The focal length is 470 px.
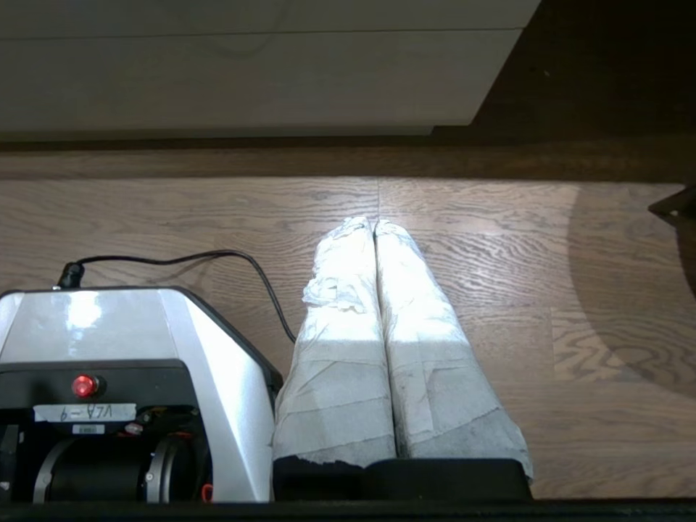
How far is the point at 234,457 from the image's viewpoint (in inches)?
21.80

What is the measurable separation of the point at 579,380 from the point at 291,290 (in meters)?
0.528

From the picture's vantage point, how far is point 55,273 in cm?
85.6

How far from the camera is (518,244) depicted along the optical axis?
34.02 inches

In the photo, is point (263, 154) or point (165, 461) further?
point (263, 154)

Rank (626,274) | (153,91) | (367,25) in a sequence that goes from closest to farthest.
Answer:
(367,25)
(153,91)
(626,274)

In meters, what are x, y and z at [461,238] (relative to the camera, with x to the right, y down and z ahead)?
(0.208, -0.040, 0.869)

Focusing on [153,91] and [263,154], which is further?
[263,154]

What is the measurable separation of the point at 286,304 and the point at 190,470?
331 mm

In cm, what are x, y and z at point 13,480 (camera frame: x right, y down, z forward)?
(-43.7, 28.6, 58.6)

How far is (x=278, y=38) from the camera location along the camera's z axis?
57.2 centimetres

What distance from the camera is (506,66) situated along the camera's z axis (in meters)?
0.934

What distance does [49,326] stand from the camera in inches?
23.41

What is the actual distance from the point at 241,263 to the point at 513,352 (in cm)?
51.4

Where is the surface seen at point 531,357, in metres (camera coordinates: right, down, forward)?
(0.321, 0.170, 0.823)

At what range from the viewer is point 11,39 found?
0.562 m

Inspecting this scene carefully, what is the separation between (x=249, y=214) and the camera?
881 mm

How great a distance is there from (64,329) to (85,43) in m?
0.366

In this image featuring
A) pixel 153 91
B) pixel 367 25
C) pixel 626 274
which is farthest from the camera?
pixel 626 274

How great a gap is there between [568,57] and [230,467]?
37.56 inches

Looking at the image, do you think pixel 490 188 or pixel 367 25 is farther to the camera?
pixel 490 188

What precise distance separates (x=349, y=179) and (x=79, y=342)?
0.533 metres

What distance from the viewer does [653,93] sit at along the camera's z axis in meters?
0.925
